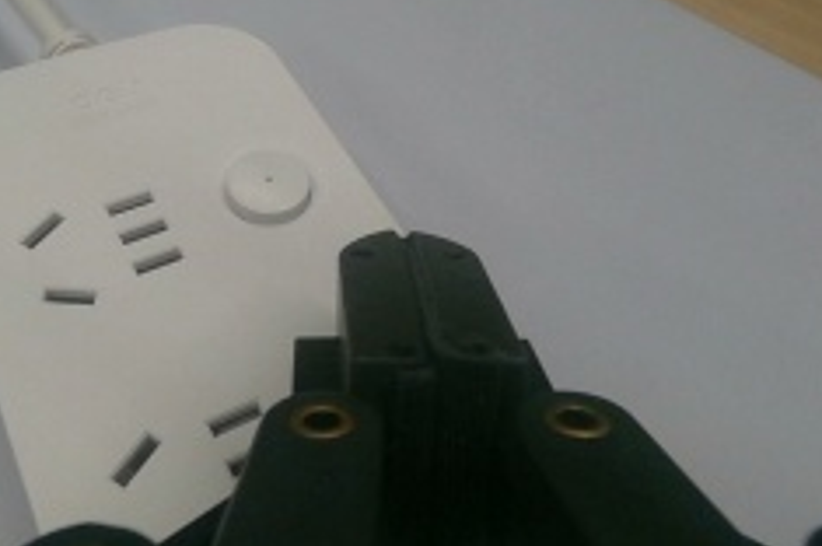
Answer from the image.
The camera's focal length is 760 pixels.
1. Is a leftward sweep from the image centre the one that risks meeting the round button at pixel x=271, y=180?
yes
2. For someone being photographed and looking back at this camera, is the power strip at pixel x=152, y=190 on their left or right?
right
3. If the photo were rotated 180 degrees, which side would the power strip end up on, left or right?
right
